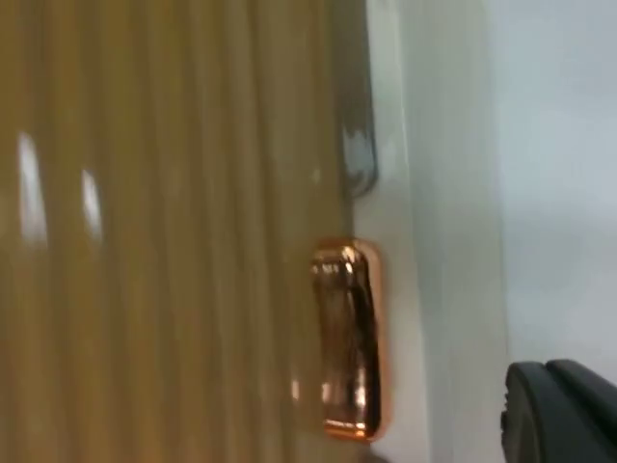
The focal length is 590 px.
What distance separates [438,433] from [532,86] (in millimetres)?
160

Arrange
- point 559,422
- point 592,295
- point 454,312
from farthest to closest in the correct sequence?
point 454,312, point 592,295, point 559,422

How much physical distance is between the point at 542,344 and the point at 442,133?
101 mm

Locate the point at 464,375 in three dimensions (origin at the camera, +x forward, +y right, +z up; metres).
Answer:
(0.269, 0.069, -0.060)

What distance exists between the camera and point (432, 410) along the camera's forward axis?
0.28 meters

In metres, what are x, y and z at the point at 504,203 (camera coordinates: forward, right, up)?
(0.253, 0.082, 0.017)

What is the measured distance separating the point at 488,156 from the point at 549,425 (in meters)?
0.16

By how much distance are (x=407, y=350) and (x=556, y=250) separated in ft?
0.27

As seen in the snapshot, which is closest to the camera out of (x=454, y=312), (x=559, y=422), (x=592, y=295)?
(x=559, y=422)

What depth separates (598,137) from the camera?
0.757 ft

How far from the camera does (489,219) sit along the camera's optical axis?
0.26 m

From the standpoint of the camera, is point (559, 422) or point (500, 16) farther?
point (500, 16)

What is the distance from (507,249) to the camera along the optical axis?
253mm

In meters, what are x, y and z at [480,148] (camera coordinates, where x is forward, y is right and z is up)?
(0.258, 0.073, 0.041)

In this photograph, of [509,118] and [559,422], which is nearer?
[559,422]

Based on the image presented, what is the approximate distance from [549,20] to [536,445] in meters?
0.19

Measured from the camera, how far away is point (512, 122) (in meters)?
0.25

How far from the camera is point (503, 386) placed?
0.13 m

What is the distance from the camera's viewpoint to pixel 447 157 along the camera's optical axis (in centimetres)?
26.6

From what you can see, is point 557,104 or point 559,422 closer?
point 559,422

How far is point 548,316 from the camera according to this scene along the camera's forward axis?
24.6 cm

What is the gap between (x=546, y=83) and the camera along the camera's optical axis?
0.24 m

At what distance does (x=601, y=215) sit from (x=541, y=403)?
135 mm
